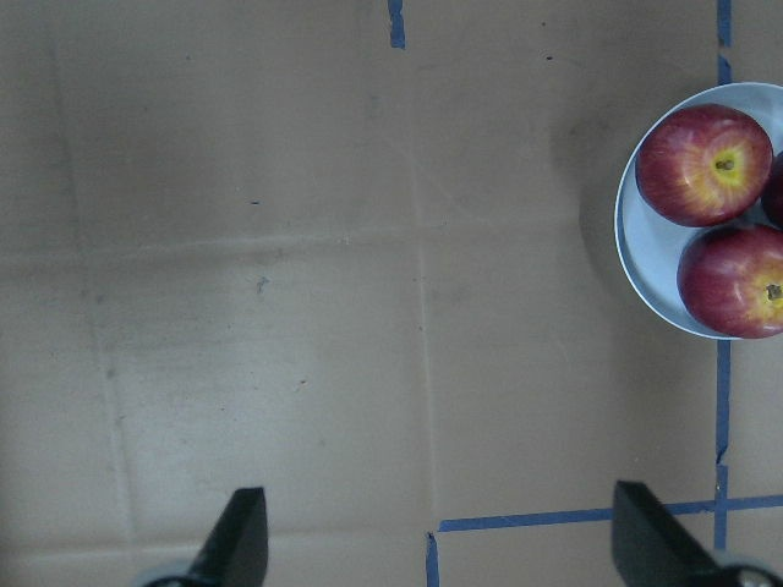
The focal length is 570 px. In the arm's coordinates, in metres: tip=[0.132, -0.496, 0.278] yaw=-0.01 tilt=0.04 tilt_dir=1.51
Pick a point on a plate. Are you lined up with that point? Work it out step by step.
Plate: pixel (651, 243)
Going straight down, the gripper lands at: (410, 341)
Error right in the picture ~ 0.180 m
Error up in the picture ~ 0.070 m
Picture right, in the arm's axes = (cos(yaw), sin(yaw)) = (cos(-0.01), sin(-0.01)) = (1.000, -0.010)
Picture up, in the arm's axes = (-sin(yaw), cos(yaw)) = (0.010, 1.000)
Move = error right * picture right + error up * picture up = 0.180 * (1.000, -0.010) + 0.070 * (0.010, 1.000) = (0.181, 0.068) m
Target = tip + move = (0.132, -0.496) + (0.181, 0.068) = (0.313, -0.428) m
Distance to move = sqrt(0.181**2 + 0.068**2) = 0.193 m
Lined up (within 0.02 m)? 0.193 >= 0.02, so no
